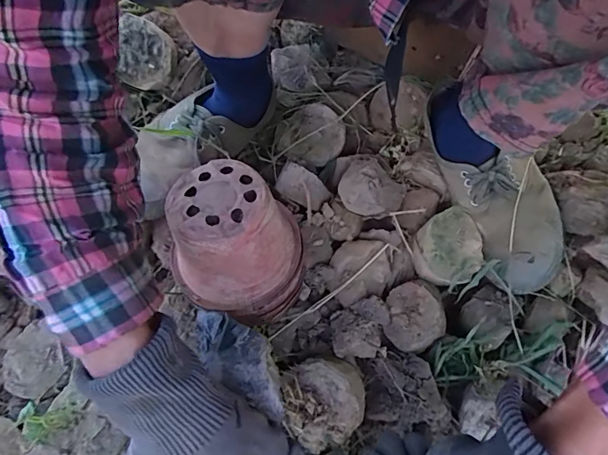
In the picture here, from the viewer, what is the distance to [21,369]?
1.372ft

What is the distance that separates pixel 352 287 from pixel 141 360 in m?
0.223

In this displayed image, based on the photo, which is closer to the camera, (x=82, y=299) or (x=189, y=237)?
(x=82, y=299)

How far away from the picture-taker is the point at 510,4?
20.2 centimetres

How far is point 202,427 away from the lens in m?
0.231

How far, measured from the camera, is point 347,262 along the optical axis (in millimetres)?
404

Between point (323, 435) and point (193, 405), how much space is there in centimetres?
16.7

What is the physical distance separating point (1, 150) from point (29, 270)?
6.2 centimetres

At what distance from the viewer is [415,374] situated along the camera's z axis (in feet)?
1.228

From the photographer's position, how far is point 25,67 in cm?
20.0

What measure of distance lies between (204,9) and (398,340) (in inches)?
12.35

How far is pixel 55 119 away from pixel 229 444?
19.4cm

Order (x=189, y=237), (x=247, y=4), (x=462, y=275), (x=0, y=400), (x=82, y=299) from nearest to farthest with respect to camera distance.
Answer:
1. (x=82, y=299)
2. (x=247, y=4)
3. (x=189, y=237)
4. (x=462, y=275)
5. (x=0, y=400)

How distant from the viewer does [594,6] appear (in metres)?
0.159

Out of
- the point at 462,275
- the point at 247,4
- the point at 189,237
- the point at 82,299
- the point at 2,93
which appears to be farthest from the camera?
the point at 462,275

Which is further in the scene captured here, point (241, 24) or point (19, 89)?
point (241, 24)

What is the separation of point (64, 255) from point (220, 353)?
124mm

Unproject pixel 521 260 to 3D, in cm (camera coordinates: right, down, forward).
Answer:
(20.4, 3.1, 39.9)

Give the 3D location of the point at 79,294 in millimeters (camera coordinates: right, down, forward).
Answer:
(-117, 35, 223)

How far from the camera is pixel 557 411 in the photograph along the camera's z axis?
238 mm

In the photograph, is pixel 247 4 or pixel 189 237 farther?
pixel 189 237

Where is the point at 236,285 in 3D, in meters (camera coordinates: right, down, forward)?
(-0.051, 0.045, 0.326)

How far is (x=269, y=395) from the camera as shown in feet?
0.903
